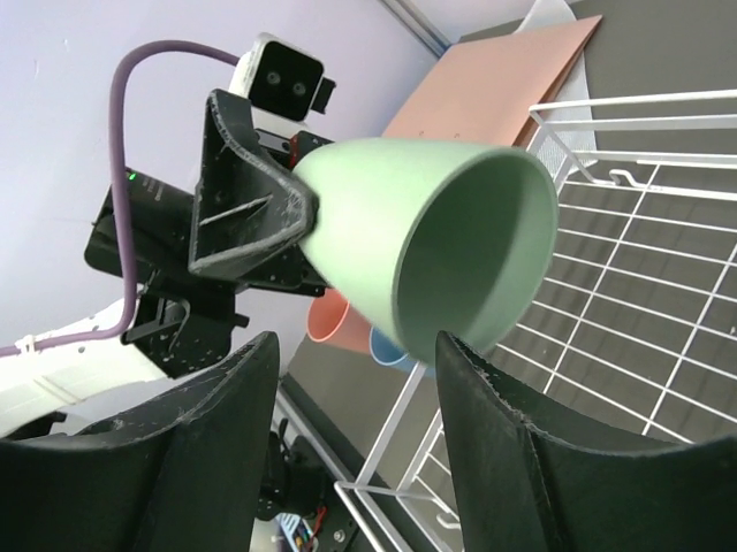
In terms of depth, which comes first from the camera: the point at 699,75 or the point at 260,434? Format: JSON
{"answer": "point at 260,434"}
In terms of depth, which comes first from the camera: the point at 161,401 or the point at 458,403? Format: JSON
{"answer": "point at 161,401"}
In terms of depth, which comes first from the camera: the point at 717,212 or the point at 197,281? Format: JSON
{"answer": "point at 197,281"}
